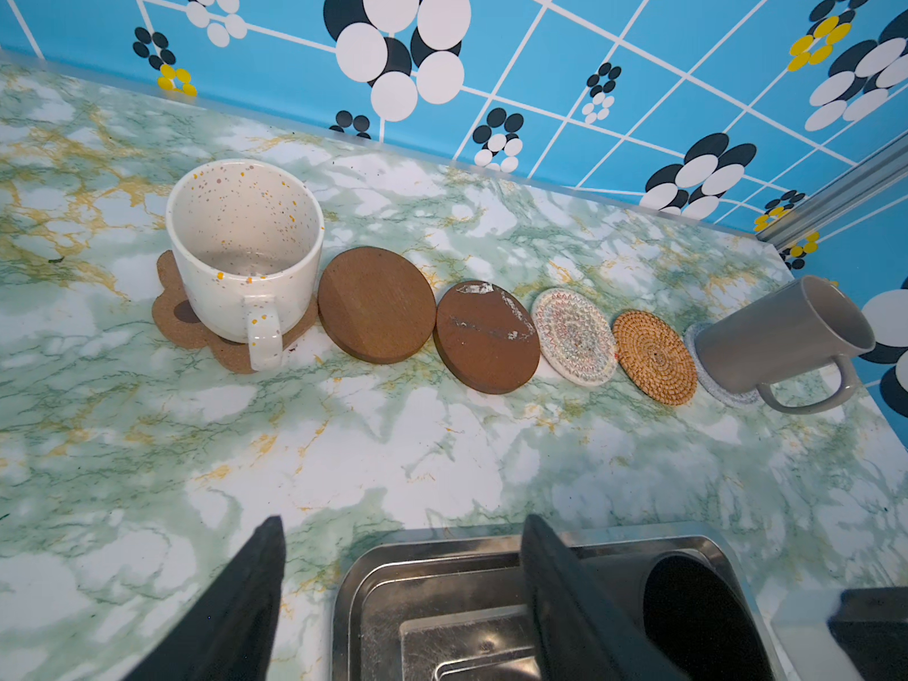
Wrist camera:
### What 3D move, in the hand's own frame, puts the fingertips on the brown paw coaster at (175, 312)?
left by 16.8 centimeters, then down by 3.9 centimeters, then forward by 19.9 centimeters

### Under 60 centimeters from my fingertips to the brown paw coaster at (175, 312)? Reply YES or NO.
YES

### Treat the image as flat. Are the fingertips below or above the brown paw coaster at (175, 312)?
below

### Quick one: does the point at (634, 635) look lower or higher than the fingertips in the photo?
lower

